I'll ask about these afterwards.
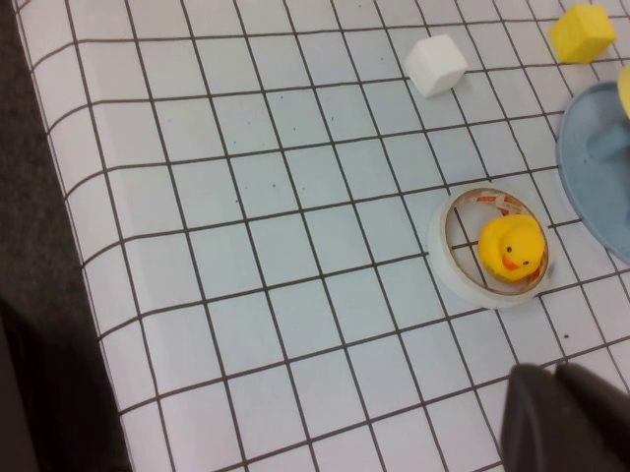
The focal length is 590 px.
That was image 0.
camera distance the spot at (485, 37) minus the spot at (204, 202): 11.6 centimetres.
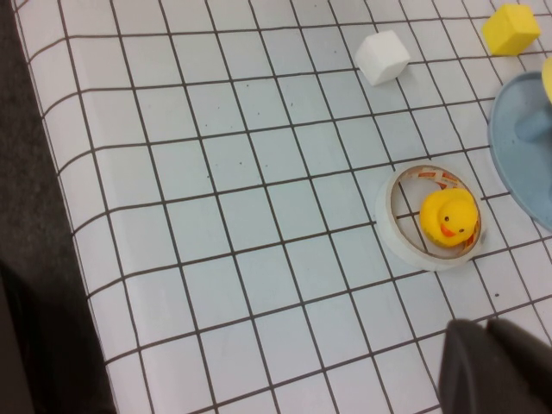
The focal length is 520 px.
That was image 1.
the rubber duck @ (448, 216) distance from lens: 38.1 centimetres.
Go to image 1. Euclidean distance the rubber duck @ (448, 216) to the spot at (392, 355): 11.1 centimetres.
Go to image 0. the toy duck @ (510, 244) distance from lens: 38.2 centimetres.
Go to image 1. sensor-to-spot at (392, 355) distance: 34.2 centimetres.
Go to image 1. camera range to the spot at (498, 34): 47.0 centimetres.
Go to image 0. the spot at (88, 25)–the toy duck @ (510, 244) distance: 29.5 centimetres.
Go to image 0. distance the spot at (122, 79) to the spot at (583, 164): 32.7 centimetres.
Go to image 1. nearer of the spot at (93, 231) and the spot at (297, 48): The spot at (93, 231).
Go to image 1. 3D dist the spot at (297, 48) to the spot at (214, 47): 6.7 centimetres.
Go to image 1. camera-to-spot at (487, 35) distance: 47.9 centimetres.
